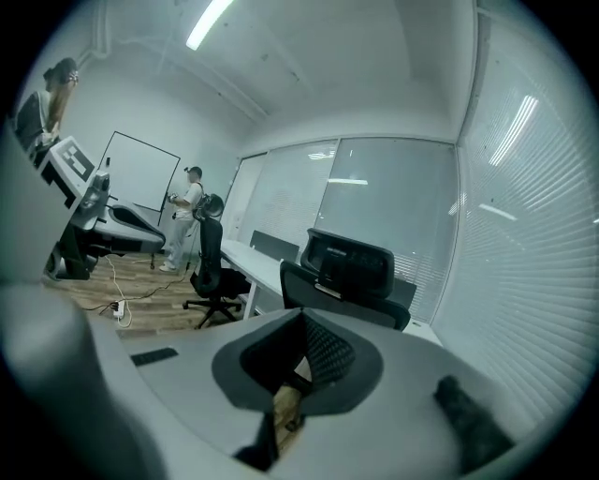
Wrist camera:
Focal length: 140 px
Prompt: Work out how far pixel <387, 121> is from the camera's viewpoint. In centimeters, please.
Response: 122.2 cm

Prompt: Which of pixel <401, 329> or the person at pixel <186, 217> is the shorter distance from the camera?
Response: pixel <401, 329>

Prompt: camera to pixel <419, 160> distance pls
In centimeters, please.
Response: 100.5 cm

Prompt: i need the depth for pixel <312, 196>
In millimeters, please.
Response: 1580 mm

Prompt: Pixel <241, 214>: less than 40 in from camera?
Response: no

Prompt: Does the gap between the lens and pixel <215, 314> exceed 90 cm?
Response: yes

